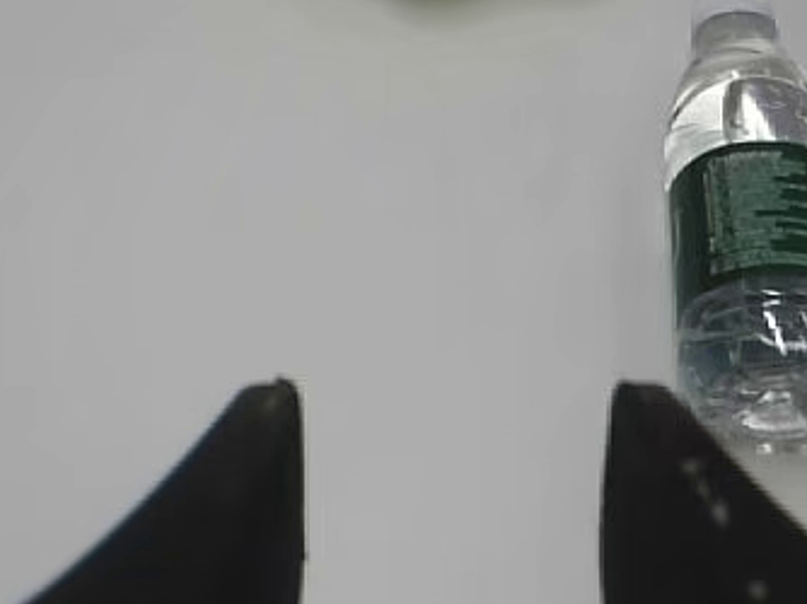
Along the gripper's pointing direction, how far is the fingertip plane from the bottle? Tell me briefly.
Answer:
The bottle is 9.1 inches ahead.
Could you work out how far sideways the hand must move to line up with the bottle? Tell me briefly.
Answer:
3.9 inches right or so.
